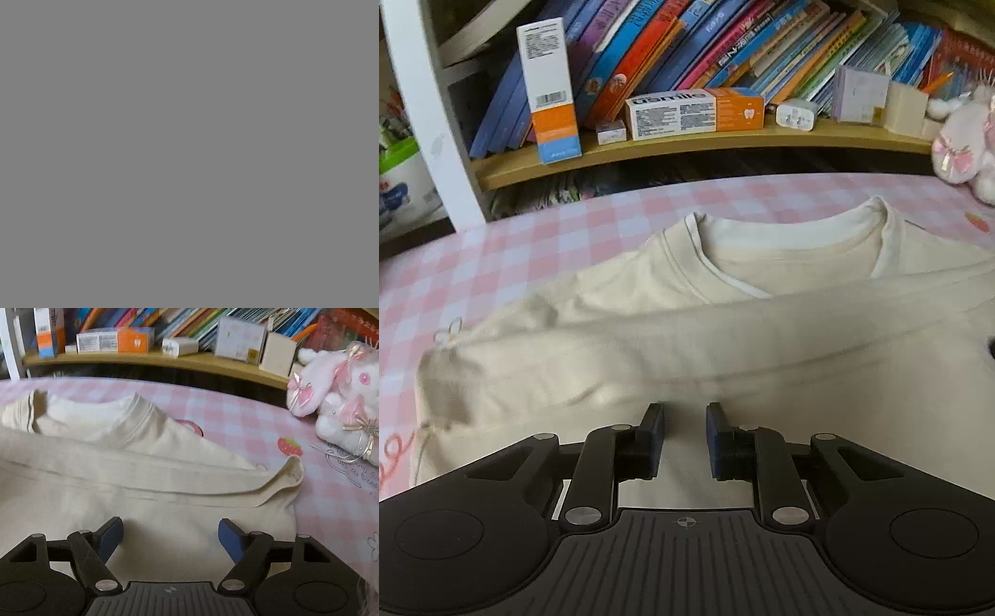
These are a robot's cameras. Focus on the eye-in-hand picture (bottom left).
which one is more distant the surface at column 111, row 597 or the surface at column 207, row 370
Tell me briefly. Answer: The surface at column 207, row 370 is farther.
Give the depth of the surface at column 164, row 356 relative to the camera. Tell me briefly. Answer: Its depth is about 34.4 centimeters.
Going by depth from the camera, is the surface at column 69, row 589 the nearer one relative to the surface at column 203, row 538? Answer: yes
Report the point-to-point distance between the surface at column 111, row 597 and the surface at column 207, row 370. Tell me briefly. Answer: Straight line: 35.8 centimeters.
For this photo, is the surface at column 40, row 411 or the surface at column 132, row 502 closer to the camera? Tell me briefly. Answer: The surface at column 132, row 502 is the nearer one.
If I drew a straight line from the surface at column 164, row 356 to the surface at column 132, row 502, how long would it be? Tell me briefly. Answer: About 27.9 centimeters.
